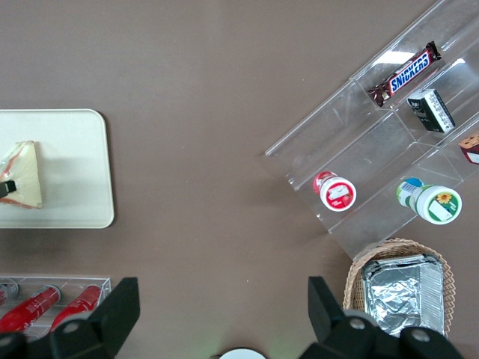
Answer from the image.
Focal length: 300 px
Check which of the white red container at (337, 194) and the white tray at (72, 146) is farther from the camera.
The white tray
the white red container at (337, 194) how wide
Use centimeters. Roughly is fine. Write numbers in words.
Five centimetres
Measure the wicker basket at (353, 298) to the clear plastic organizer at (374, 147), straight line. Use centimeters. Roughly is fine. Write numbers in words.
Thirty-two centimetres
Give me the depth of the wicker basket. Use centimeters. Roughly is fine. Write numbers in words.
Sixty-two centimetres
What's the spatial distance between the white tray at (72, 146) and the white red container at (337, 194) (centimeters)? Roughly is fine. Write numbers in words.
Fifty-four centimetres
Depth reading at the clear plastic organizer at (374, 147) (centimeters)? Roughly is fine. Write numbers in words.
Sixty-one centimetres
